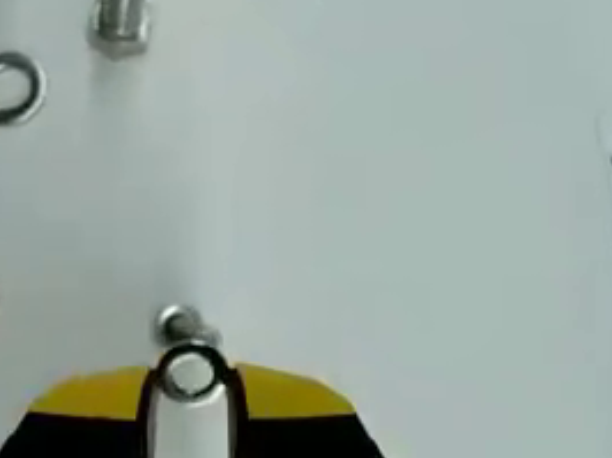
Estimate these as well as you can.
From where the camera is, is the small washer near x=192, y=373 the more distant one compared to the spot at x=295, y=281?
No
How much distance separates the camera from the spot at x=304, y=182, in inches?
Approximately 9.1 in
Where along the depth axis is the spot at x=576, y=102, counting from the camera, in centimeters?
Approximately 33.6 cm
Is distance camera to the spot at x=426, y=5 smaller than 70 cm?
Yes
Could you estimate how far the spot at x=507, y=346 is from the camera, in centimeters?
Approximately 27.3 cm
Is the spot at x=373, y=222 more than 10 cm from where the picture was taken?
Yes
